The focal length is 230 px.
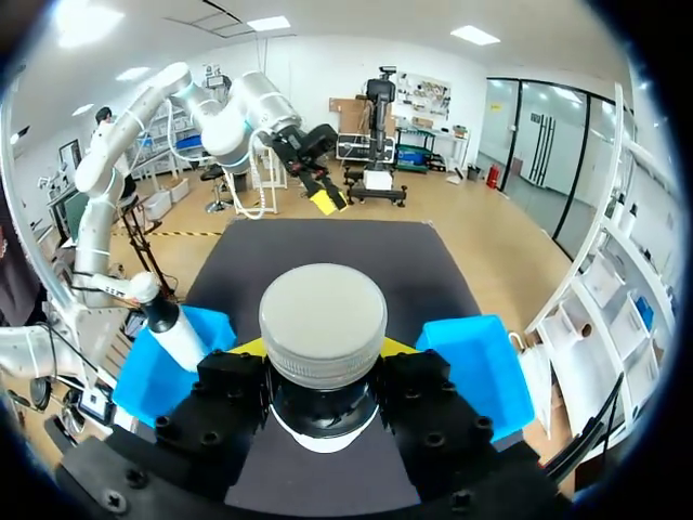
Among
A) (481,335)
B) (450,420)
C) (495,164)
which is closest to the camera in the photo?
(450,420)

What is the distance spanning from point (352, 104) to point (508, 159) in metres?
3.11

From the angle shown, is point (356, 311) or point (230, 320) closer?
point (356, 311)

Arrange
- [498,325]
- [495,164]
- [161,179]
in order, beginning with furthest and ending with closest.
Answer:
1. [495,164]
2. [161,179]
3. [498,325]

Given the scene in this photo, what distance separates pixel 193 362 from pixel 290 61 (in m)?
4.55

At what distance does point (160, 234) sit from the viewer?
6.493ft

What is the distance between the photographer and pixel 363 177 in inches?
102.61

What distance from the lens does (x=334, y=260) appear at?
57.9 cm

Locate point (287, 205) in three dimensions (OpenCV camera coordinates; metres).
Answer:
(-0.529, -0.549, 2.523)

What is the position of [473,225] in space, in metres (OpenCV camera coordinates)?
(1.614, -0.323, 2.292)

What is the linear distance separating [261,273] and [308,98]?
4106 millimetres

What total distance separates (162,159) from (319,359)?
4842mm

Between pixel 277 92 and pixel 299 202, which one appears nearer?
pixel 277 92

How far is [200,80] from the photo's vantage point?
2741mm

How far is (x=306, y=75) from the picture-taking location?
3.16m

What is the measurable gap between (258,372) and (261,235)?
615mm

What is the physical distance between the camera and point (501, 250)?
192.0 centimetres

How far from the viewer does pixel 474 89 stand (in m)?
3.09

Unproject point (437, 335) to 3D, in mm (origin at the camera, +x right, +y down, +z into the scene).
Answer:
(181, 143, 354)

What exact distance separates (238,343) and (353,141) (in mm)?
3620

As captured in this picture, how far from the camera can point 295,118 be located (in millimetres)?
390

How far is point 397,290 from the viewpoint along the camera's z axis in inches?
19.67

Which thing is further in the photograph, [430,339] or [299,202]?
[299,202]
